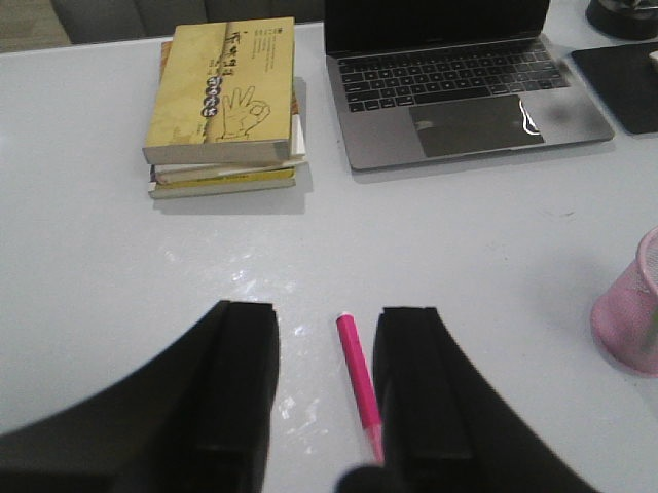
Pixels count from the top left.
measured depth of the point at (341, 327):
432 mm
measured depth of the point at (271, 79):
548 mm
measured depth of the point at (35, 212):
529 mm
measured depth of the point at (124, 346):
439 mm
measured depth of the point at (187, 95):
541 mm
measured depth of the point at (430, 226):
511 mm
